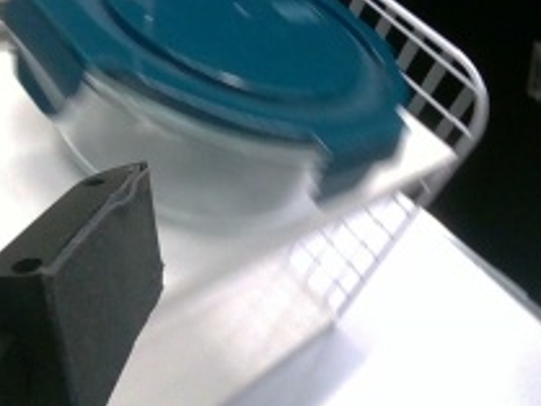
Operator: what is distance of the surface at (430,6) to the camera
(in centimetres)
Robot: 125.2 cm.
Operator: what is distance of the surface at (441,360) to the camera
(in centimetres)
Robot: 50.7 cm.
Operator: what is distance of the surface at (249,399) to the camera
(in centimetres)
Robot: 41.3 cm.
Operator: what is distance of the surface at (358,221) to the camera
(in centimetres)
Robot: 61.5 cm.
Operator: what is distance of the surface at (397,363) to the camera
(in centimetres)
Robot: 48.6 cm.
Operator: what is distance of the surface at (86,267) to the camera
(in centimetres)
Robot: 8.2 cm.
